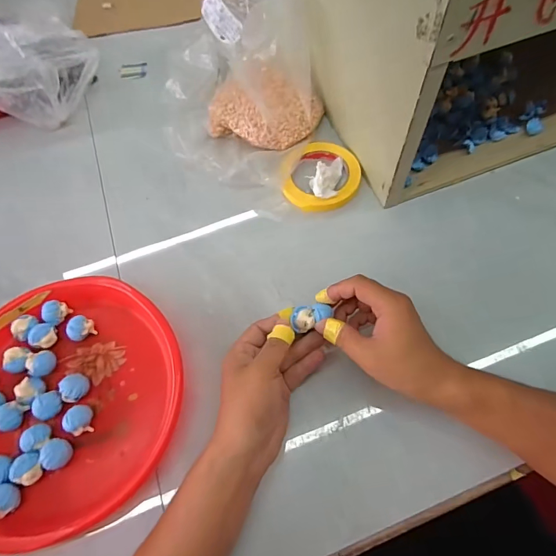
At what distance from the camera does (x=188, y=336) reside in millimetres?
450

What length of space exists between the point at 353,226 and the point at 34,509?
45.2cm

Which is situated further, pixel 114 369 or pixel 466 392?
pixel 114 369

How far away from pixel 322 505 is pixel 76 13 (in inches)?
36.27

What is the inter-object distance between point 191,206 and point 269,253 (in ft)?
0.458

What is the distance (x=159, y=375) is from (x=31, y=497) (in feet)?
0.511

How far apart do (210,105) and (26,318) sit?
1.240ft

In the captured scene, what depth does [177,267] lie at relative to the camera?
48.7 cm

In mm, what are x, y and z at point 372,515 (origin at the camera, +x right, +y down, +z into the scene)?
(87, 218, 373)

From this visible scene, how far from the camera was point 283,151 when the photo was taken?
545 millimetres

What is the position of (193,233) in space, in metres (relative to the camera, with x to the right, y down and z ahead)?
(-0.111, -0.060, 0.510)

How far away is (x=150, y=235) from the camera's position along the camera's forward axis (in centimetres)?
51.7

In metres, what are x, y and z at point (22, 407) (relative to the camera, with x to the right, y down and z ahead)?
(-0.267, 0.134, 0.417)

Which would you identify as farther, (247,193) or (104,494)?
(247,193)

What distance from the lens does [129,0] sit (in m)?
0.745

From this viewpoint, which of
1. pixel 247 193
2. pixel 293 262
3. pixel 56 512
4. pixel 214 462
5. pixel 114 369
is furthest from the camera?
pixel 247 193

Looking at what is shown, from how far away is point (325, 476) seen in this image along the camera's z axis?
15.16 inches

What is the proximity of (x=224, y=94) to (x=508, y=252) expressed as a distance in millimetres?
449

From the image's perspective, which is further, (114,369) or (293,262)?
(293,262)

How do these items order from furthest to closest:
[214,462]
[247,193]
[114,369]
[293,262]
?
1. [247,193]
2. [293,262]
3. [114,369]
4. [214,462]

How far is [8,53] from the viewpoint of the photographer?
533mm

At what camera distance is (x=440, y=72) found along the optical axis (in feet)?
1.089

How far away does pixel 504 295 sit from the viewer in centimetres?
46.7
